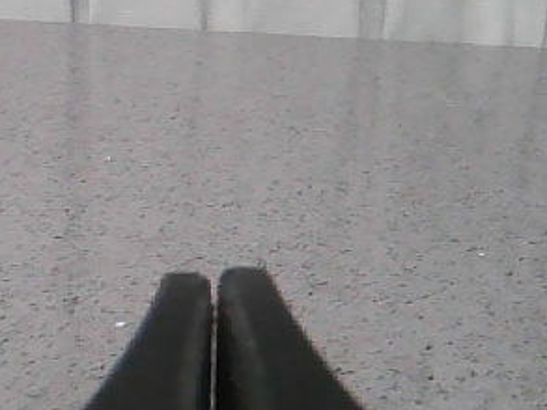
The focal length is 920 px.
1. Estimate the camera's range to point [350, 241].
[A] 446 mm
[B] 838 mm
[A]
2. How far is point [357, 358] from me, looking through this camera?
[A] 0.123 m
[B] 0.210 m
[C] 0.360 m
[C]
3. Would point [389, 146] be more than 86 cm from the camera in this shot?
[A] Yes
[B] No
[B]
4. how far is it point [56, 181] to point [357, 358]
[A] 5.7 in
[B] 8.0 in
[B]
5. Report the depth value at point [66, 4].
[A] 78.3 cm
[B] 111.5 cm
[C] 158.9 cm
[A]
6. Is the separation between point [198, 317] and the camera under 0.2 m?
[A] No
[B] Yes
[B]
